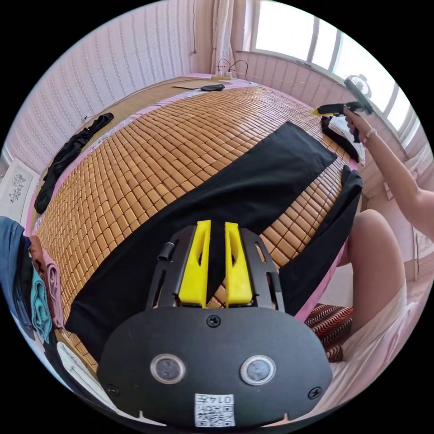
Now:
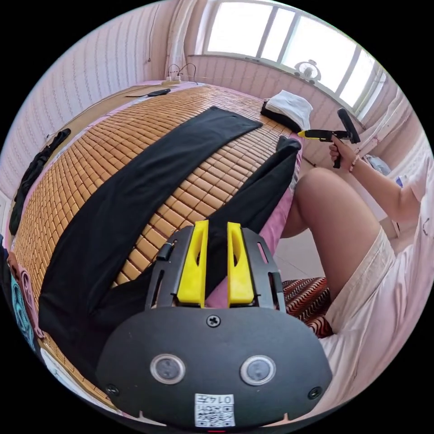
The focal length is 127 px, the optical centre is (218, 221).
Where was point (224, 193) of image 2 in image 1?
[302, 231]
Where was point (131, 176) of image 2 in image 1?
[207, 194]
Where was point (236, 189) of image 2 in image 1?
[312, 229]
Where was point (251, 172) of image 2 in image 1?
[324, 210]
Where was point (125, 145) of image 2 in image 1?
[190, 147]
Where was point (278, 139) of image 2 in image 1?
[341, 167]
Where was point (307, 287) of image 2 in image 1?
[331, 315]
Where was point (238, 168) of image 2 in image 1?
[313, 203]
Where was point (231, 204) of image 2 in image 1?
[309, 249]
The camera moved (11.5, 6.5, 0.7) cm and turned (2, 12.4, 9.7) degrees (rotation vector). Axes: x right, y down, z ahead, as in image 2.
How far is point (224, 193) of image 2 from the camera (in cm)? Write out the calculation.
In image 1: (302, 231)
Lens distortion: too large to triangulate
Estimated depth ≈ 26.6 cm
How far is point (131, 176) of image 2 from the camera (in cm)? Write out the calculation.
In image 1: (207, 194)
Lens distortion: too large to triangulate
Estimated depth ≈ 24.4 cm
